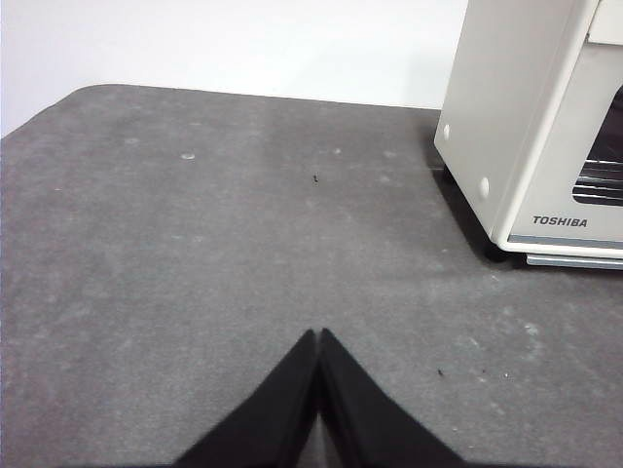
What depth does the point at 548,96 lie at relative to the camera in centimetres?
27.7

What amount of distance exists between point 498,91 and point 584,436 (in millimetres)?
243

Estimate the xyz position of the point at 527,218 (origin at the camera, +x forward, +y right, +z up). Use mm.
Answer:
(325, 152, 11)

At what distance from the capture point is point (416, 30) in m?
0.651

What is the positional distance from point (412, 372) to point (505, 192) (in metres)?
0.151

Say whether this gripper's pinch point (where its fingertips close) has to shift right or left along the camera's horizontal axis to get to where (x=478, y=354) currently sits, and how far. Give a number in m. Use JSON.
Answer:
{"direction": "right", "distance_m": 0.101}

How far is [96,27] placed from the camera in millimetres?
639

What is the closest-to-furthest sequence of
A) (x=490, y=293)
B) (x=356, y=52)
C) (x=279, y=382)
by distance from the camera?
(x=279, y=382) < (x=490, y=293) < (x=356, y=52)

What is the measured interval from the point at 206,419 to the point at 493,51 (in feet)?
1.114

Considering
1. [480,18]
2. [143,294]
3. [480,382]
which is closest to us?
[480,382]

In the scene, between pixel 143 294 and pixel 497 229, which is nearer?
pixel 143 294

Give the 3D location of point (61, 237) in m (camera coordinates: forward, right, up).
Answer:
(0.347, -0.200, -0.002)

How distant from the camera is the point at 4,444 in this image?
0.685ft

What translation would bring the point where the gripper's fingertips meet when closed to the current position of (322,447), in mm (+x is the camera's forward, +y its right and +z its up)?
(99, 1, -77)

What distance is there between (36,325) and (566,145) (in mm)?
354

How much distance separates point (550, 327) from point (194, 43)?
1.959 feet

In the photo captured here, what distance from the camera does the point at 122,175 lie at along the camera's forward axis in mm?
441

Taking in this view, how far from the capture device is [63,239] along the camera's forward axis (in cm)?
34.5

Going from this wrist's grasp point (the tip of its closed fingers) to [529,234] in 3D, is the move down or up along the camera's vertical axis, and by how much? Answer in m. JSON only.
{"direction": "up", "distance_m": 0.030}

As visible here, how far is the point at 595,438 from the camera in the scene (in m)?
0.239

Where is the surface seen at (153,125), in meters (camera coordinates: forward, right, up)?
(0.555, -0.207, 0.136)

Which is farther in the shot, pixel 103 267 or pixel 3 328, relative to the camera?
pixel 103 267

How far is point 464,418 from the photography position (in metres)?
0.243

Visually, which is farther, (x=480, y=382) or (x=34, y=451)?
(x=480, y=382)

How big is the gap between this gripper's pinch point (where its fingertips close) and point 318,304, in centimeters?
18.6

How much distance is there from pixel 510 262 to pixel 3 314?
1.213 feet

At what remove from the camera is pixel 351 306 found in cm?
31.0
